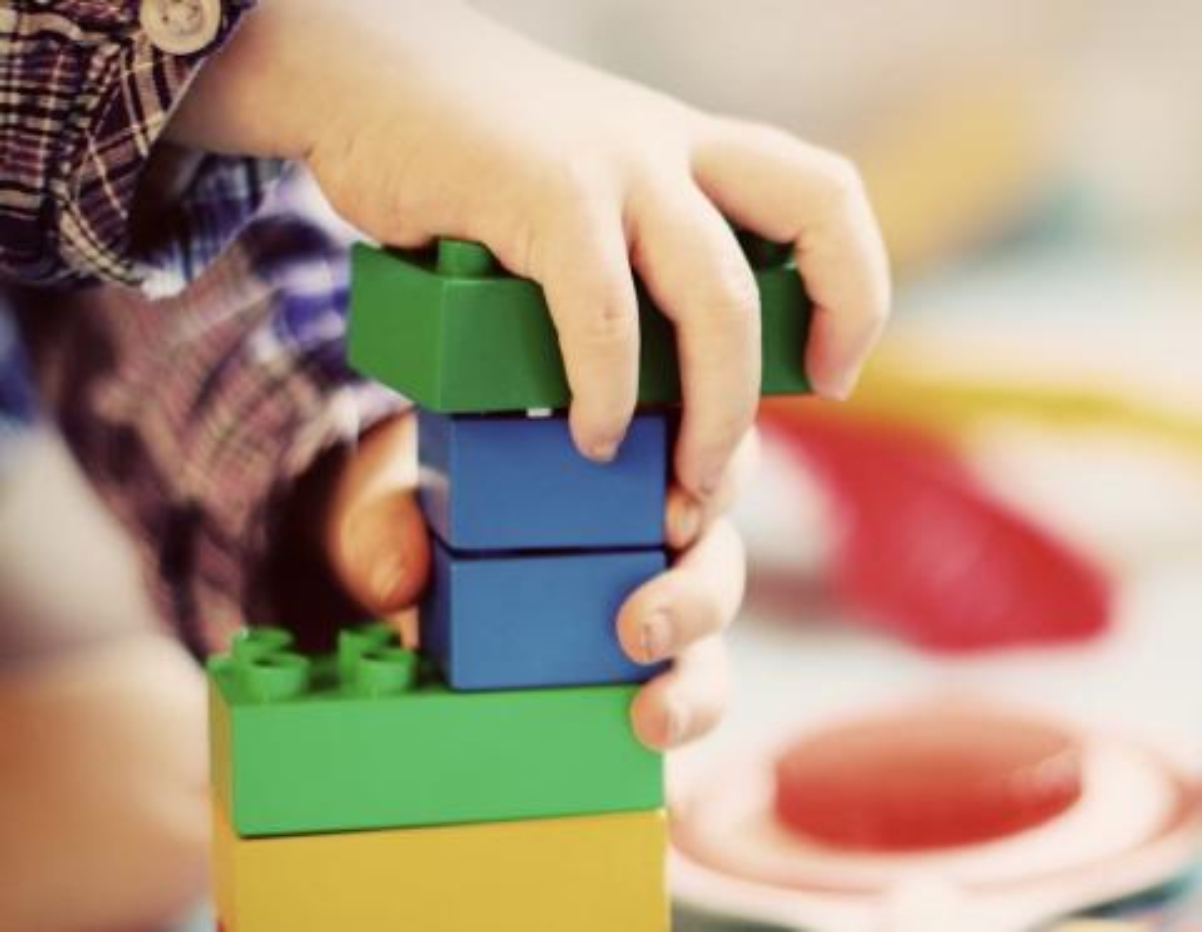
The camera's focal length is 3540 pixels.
<question>The top green brick @ (514, 336) — how long is it? Tell me briefly.</question>
<answer>Best guess, 6.3 cm.</answer>
<question>Estimate the real-world distance between the bottom green brick @ (409, 742) and the red toy object @ (937, 539). Tell me briefly.</question>
<answer>Close to 35.4 cm.</answer>
<question>Which is nearest the camera out of the blue toy brick @ (539, 484) and the red toy object @ (937, 539)? Answer in a sentence.</question>
<answer>The blue toy brick is nearer.</answer>
<question>How much is the width of the red toy object @ (937, 539)? Tell me briefly.</question>
<answer>4.1 cm or so.</answer>
<question>Which is the longer object end to end, the bottom green brick @ (409, 742) or the red toy object @ (937, 539)? Answer in a sentence.</question>
<answer>That's the red toy object.</answer>
<question>Estimate how far from the lens the bottom green brick @ (409, 742) is. Tell me briefly.</question>
<answer>Close to 50.9 cm.</answer>
<question>Whats the length of the blue toy brick @ (539, 484)
Tell me briefly.</question>
<answer>Estimated 3.5 cm.</answer>
